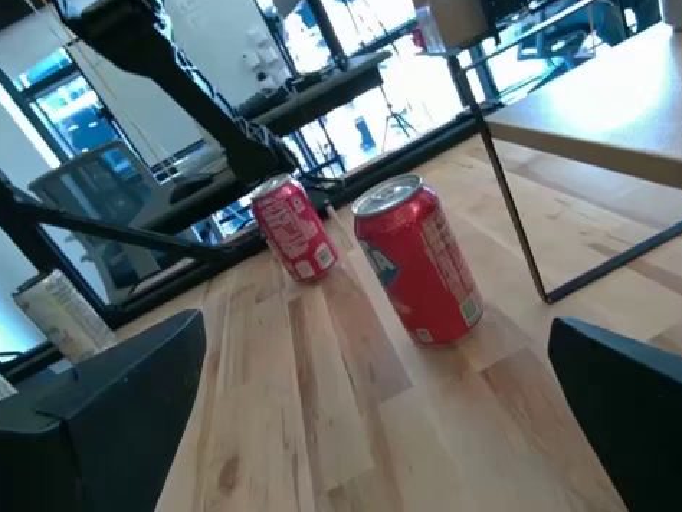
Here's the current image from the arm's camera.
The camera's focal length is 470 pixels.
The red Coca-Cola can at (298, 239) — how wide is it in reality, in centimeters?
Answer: The red Coca-Cola can at (298, 239): about 6.7 centimeters.
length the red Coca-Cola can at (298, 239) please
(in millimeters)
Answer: Maybe 127 millimeters.
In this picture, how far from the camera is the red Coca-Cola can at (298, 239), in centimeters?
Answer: Roughly 54.0 centimeters.
